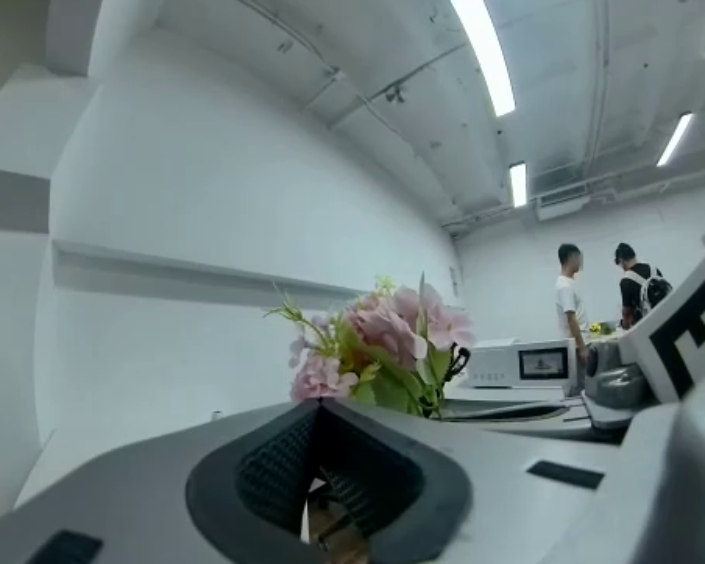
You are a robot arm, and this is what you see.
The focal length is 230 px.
**Estimate how far from the lens the flowers near (376, 348) is. Give it in m. Leave out the unit.**
0.13

**Q: distance between the flowers near (376, 348) and pixel (220, 75), in m? Leave out the unit.**
1.88

**Who's closer to the camera, pixel (220, 75) or pixel (317, 373)?**
pixel (317, 373)

